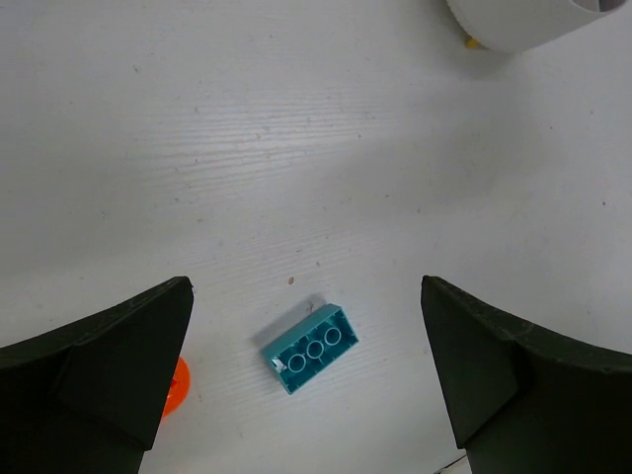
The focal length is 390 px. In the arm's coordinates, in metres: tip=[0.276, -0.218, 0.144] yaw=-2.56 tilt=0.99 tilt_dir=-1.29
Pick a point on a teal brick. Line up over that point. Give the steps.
Teal brick: at (309, 348)
Spot straight below the gripper: (233, 271)
Gap right in the picture ≈ 0.053 m
Gap up in the picture ≈ -0.056 m
Picture right, in the arm's axes = (cos(yaw), sin(yaw)) = (cos(-2.56), sin(-2.56)) = (-0.836, -0.549)
Picture up, in the arm's axes = (-sin(yaw), cos(yaw)) = (0.549, -0.836)
Move = gap right × picture right + gap up × picture up = 0.053 × (-0.836, -0.549) + (-0.056) × (0.549, -0.836) = (-0.075, 0.018) m
New position = tip + move = (0.276, -0.218) + (-0.075, 0.018) = (0.201, -0.200) m
Length of the move = √((-0.075)² + 0.018²) = 0.077 m
Lined up already (within 0.02 m)? 0.077 ≥ 0.02, so no
